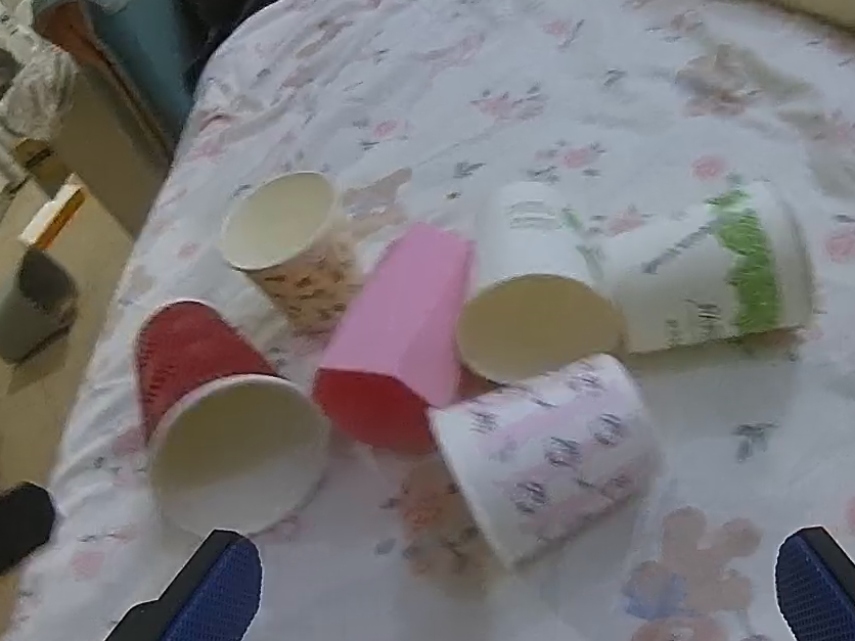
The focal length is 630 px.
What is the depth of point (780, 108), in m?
0.361
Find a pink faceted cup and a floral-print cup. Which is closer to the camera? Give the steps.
Pink faceted cup: at (396, 335), depth ≈ 26.3 cm
Floral-print cup: at (553, 463), depth ≈ 21.5 cm
Compare the depths: 21.5 < 26.3
Answer: floral-print cup
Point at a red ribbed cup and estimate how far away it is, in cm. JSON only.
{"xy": [216, 408], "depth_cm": 24.2}
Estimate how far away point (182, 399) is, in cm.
23.3
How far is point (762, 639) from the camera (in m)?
0.205
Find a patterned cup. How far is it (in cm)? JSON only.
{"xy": [294, 253], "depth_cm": 29.2}
